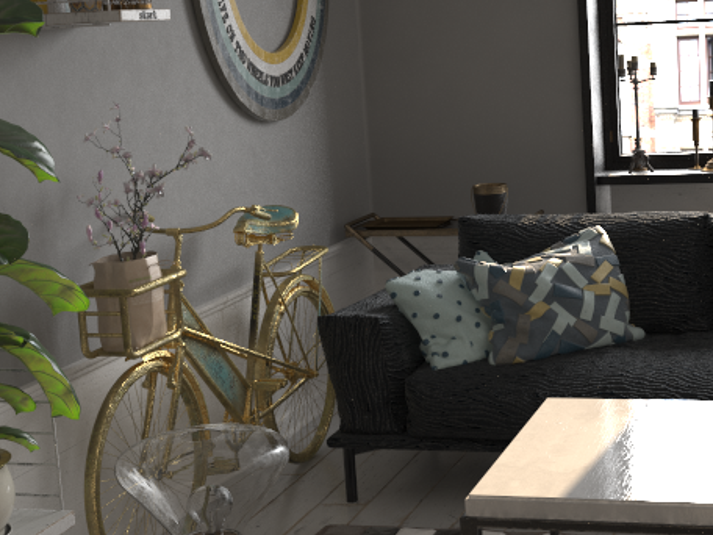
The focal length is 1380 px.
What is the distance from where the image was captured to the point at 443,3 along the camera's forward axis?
18.4ft

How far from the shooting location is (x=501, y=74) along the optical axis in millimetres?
5583

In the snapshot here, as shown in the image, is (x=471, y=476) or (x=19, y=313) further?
(x=471, y=476)

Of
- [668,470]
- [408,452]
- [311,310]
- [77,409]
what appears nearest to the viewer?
[668,470]

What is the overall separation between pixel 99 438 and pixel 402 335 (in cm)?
109

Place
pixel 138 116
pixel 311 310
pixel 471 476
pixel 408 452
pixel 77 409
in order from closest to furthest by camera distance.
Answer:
pixel 77 409
pixel 138 116
pixel 471 476
pixel 408 452
pixel 311 310

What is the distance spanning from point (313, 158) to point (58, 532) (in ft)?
7.88

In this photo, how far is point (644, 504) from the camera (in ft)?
8.64

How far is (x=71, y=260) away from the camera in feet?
12.4

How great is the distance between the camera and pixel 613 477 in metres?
2.78

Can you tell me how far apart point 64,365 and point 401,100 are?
2.39 metres

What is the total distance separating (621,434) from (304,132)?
2.48m

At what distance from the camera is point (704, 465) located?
280 cm

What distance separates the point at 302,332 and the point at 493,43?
142 cm

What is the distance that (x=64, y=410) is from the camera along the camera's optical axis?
310 centimetres

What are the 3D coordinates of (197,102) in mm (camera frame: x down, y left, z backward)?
(-524, 497, -4454)

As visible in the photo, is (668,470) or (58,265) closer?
(668,470)

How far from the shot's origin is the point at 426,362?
432 centimetres

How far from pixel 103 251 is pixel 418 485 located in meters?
1.24

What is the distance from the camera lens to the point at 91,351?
12.8 feet

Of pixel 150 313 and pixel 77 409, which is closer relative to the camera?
pixel 77 409

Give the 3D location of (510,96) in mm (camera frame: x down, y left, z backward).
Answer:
(-697, -625, -5586)

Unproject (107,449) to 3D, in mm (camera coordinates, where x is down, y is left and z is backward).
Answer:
(501, 681, -3962)
